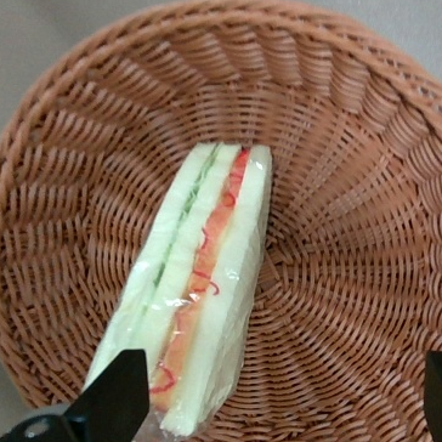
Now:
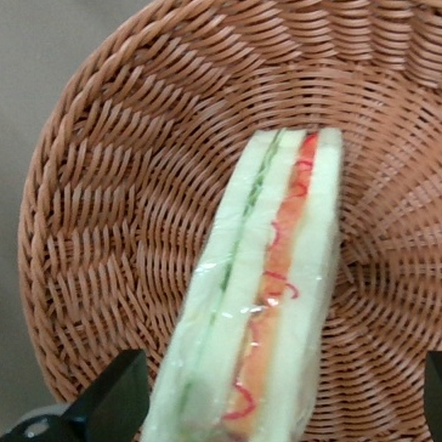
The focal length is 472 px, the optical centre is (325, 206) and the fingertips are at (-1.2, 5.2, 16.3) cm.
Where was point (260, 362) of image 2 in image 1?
[181, 347]
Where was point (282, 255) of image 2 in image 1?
[208, 257]
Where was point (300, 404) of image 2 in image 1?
[218, 383]
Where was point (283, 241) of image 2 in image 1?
[210, 245]
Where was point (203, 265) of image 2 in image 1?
[140, 263]
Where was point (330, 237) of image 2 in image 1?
[252, 243]
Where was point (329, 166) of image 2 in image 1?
[256, 181]
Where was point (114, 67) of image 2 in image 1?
[69, 82]
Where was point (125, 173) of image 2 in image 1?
[79, 173]
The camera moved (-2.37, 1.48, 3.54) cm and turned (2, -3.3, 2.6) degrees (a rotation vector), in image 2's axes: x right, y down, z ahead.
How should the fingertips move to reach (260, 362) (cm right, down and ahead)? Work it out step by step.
Same point in image 1: (181, 347)
Lens distortion: small
Without the rotation = (181, 347) rotated by (-2, 3.3, -2.6) degrees = (216, 369)
Shift in x = 216 − 260 = -44 px
Pixels from centre = 216 − 325 = -109 px
Depth = (focal length × move right − pixels from centre × move ahead) / shift = (472 × (-2.37) − (-109) × 3.54) / (-44) = (-1118.64 − (-385.86)) / (-44) = -732.78 / (-44) = 16.7 cm
Right of the camera = (x − centre x) × depth / focal length = (260 − 325) × 16.7 / 472 = -2.3 cm
Down from the camera = (y − centre y) × depth / focal length = (362 − 206) × 16.7 / 472 = 5.5 cm
From the fingertips = (right, down, depth) − fingertips = (-2.3, 5.5, 16.7) − (-1.2, 5.2, 16.3) = (-1.1, 0.3, 0.4) cm
Between the fingers? yes
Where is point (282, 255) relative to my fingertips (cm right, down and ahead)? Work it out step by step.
Same point in image 1: (208, 257)
Lens distortion: small
Without the rotation = (208, 257) rotated by (-2, 3.3, -2.6) degrees = (239, 278)
Shift in x = 239 − 282 = -43 px
Pixels from centre = 239 − 325 = -86 px
Depth = (focal length × move right − pixels from centre × move ahead) / shift = (472 × (-2.37) − (-86) × 3.54) / (-43) = (-1118.64 − (-304.44)) / (-43) = -814.2 / (-43) = 18.9 cm
Right of the camera = (x − centre x) × depth / focal length = (282 − 325) × 18.9 / 472 = -1.7 cm
Down from the camera = (y − centre y) × depth / focal length = (255 − 206) × 18.9 / 472 = 2.0 cm
From the fingertips = (right, down, depth) − fingertips = (-1.7, 2.0, 18.9) − (-1.2, 5.2, 16.3) = (-0.5, -3.2, 2.6) cm
Between the fingers? no
